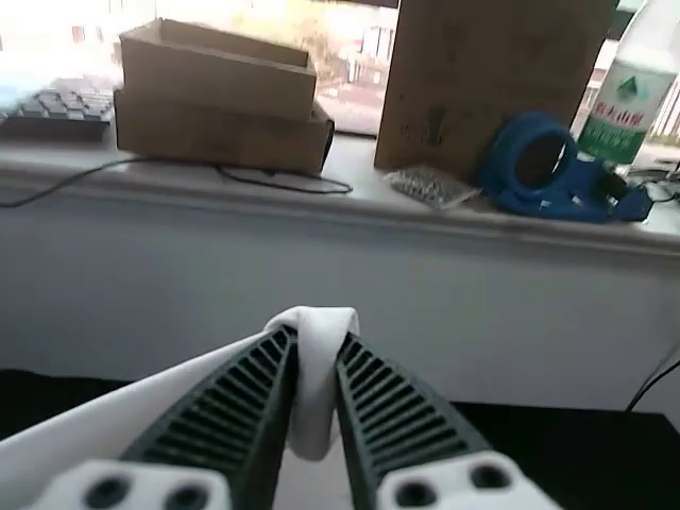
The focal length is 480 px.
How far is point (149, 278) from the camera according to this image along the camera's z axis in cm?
47.6

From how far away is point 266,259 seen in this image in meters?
0.47

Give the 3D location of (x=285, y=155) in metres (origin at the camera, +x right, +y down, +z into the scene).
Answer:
(-0.045, -0.085, 0.445)

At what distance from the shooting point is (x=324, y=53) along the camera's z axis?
2.142 feet

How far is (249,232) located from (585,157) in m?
0.34

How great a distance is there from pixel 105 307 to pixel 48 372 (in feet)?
0.40

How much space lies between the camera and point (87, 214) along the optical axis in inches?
17.21

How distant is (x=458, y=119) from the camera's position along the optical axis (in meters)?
0.45

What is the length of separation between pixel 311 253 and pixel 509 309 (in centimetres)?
21.8

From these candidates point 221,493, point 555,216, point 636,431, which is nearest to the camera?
point 221,493

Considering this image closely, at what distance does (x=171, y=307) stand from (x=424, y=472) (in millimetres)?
456

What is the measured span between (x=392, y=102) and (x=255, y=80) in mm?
125

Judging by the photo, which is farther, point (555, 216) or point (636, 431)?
point (636, 431)

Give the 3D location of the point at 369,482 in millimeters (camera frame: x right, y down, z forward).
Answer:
(6, 39, 80)

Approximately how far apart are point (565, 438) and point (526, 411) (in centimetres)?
4.9

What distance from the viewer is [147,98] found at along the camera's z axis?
0.41 m

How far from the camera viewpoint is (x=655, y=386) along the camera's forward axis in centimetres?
57.2

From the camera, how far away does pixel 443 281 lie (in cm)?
48.6

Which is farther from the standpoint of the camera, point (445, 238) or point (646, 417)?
point (646, 417)

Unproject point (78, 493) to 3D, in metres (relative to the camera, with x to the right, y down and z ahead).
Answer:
(-0.038, 0.036, 0.071)

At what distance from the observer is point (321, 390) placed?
0.12 metres

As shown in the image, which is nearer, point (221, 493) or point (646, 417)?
point (221, 493)

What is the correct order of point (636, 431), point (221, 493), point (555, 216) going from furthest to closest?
1. point (636, 431)
2. point (555, 216)
3. point (221, 493)
